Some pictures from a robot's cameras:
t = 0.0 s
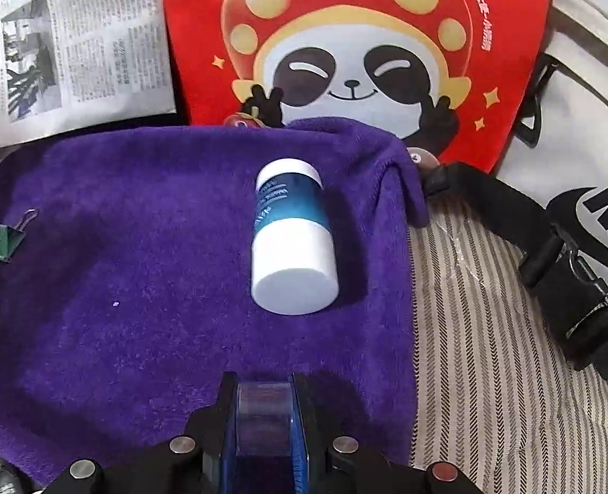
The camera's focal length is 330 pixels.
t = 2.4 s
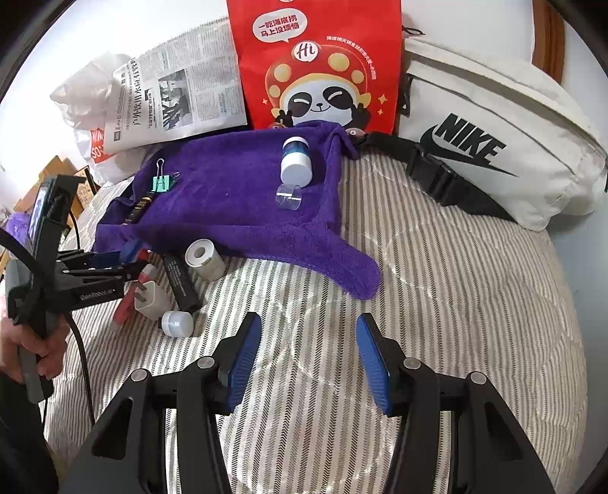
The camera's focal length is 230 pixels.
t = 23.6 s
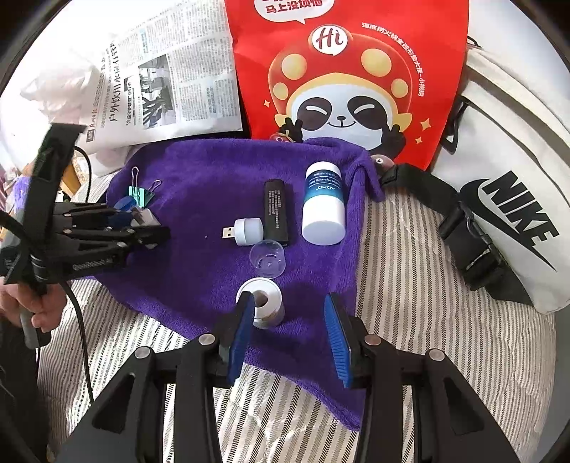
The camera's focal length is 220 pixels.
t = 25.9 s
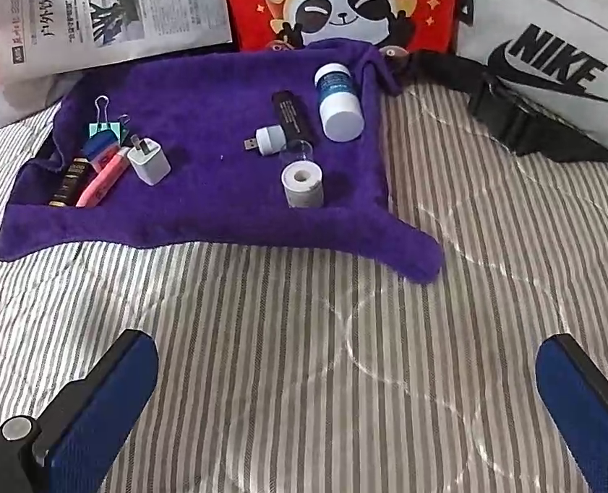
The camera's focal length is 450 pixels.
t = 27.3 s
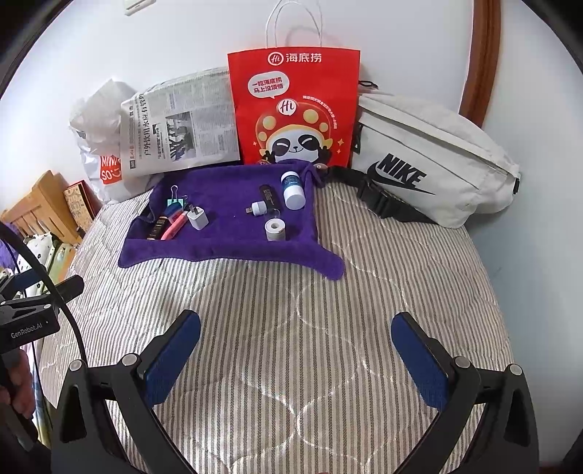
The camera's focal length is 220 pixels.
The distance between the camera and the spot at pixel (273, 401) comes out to 0.211 meters.
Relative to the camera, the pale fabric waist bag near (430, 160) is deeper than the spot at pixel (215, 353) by 0.064 meters.
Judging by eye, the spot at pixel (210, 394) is 0.212 meters from the camera.
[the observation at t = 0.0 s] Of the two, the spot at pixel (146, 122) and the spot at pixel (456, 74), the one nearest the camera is the spot at pixel (456, 74).
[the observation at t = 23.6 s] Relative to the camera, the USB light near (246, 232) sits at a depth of 0.179 meters.
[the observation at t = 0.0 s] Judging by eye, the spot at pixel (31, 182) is 0.208 meters from the camera.
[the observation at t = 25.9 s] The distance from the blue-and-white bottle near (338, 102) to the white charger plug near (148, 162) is 0.172 meters.
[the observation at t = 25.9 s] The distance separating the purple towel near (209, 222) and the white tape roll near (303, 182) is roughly 0.074 meters.
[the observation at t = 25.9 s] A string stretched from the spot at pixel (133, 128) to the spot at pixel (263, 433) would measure 0.332 meters.
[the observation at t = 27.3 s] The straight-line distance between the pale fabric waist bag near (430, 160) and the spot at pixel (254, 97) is 0.332 meters.
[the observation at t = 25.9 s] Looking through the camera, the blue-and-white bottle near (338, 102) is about 0.361 meters away.
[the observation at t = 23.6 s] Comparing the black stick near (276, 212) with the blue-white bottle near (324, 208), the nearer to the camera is the blue-white bottle.
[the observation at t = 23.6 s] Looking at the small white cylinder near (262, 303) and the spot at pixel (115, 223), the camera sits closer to the small white cylinder near (262, 303).
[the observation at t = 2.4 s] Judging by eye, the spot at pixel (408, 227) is 0.228 meters from the camera.
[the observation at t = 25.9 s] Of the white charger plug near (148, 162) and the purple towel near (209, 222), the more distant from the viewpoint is the white charger plug.
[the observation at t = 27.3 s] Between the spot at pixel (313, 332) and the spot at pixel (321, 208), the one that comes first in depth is the spot at pixel (313, 332).
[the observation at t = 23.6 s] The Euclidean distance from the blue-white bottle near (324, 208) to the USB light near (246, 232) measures 0.066 meters.
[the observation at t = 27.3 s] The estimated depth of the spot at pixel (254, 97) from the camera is 0.343 meters.
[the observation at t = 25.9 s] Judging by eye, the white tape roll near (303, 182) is 0.322 meters from the camera.
